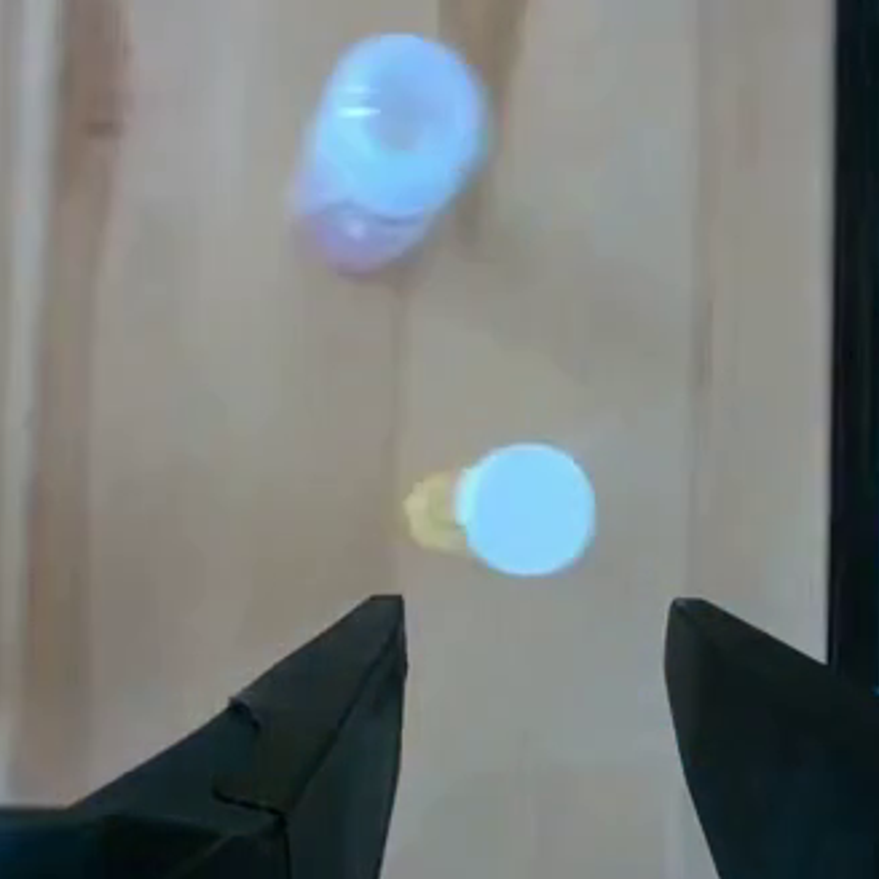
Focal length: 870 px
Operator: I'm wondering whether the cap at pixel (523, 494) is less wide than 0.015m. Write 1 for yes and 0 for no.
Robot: 0
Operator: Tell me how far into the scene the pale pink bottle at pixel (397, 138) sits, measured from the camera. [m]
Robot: About 0.175m
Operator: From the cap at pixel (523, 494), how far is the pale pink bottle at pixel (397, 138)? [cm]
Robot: About 7.7cm
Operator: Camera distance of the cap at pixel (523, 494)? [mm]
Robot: About 164mm
